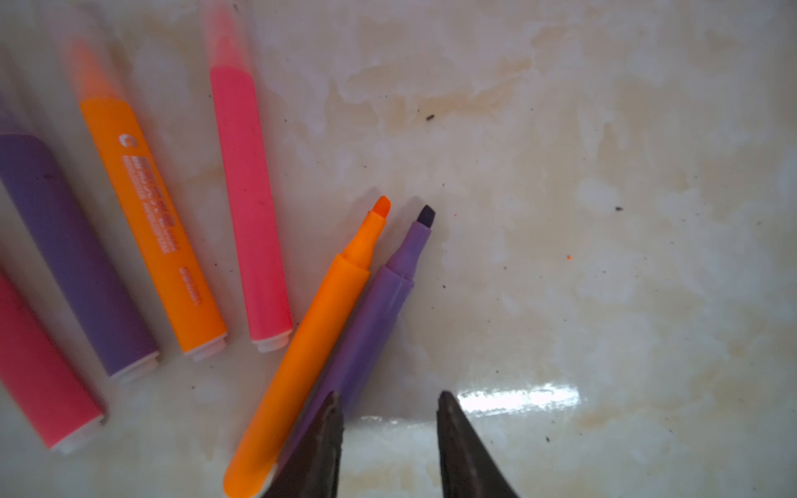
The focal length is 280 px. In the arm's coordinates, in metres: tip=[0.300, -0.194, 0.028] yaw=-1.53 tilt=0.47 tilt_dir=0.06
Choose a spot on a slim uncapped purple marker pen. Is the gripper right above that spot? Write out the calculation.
Slim uncapped purple marker pen: at (375, 301)
Spot straight below the gripper: (385, 380)
Offset right in the picture ≈ -0.005 m
Offset up in the picture ≈ 0.032 m
Picture right, in the arm's axes = (cos(yaw), sin(yaw)) = (cos(-1.53), sin(-1.53)) = (0.041, -0.999)
Picture up, in the arm's axes = (-sin(yaw), cos(yaw)) = (0.999, 0.041)
Move = offset right × picture right + offset up × picture up = -0.005 × (0.041, -0.999) + 0.032 × (0.999, 0.041) = (0.032, 0.006) m
Target = tip + move = (0.300, -0.194) + (0.032, 0.006) = (0.332, -0.188) m
Length of the move = √(0.032² + 0.006²) = 0.033 m
Lined up (within 0.02 m)? 0.033 ≥ 0.02, so no
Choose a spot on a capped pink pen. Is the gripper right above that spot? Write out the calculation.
Capped pink pen: at (247, 207)
Spot straight below the gripper: (385, 380)
Offset right in the picture ≈ -0.051 m
Offset up in the picture ≈ 0.065 m
Picture right, in the arm's axes = (cos(yaw), sin(yaw)) = (cos(-1.53), sin(-1.53)) = (0.041, -0.999)
Picture up, in the arm's axes = (-sin(yaw), cos(yaw)) = (0.999, 0.041)
Move = offset right × picture right + offset up × picture up = -0.051 × (0.041, -0.999) + 0.065 × (0.999, 0.041) = (0.063, 0.054) m
Target = tip + move = (0.300, -0.194) + (0.063, 0.054) = (0.363, -0.140) m
Length of the move = √(0.063² + 0.054²) = 0.083 m
Lined up (within 0.02 m)? 0.083 ≥ 0.02, so no
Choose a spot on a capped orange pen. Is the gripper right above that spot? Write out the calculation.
Capped orange pen: at (150, 224)
Spot straight below the gripper: (385, 380)
Offset right in the picture ≈ -0.086 m
Offset up in the picture ≈ 0.059 m
Picture right, in the arm's axes = (cos(yaw), sin(yaw)) = (cos(-1.53), sin(-1.53)) = (0.041, -0.999)
Picture up, in the arm's axes = (-sin(yaw), cos(yaw)) = (0.999, 0.041)
Move = offset right × picture right + offset up × picture up = -0.086 × (0.041, -0.999) + 0.059 × (0.999, 0.041) = (0.055, 0.088) m
Target = tip + move = (0.300, -0.194) + (0.055, 0.088) = (0.355, -0.106) m
Length of the move = √(0.055² + 0.088²) = 0.104 m
Lined up (within 0.02 m)? 0.104 ≥ 0.02, so no
